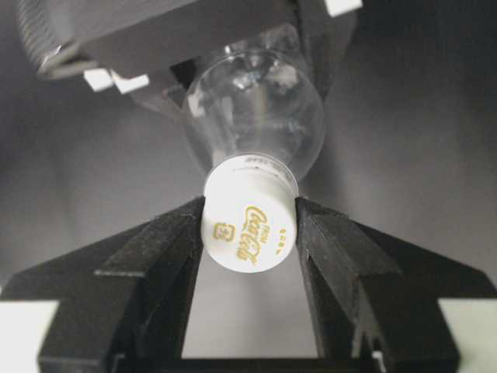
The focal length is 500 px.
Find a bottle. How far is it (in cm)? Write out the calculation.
Position in the image: (252, 108)
Edge pixels: (197, 160), (322, 140)
Size in pixels = sqrt((322 - 197)^2 + (160 - 140)^2) = 127 px
Actual size: about 5.8 cm
Depth = focal length * actual size / size in pixels = 500 * 5.8 / 127 = 22.8 cm
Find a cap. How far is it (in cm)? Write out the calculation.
Position in the image: (251, 190)
Edge pixels: (247, 272), (251, 154)
Size in pixels = sqrt((251 - 247)^2 + (272 - 154)^2) = 118 px
Actual size: about 3.9 cm
Depth = focal length * actual size / size in pixels = 500 * 3.9 / 118 = 16.5 cm
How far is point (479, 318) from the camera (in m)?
0.078
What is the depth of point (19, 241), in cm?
41.1
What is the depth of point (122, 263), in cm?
9.5
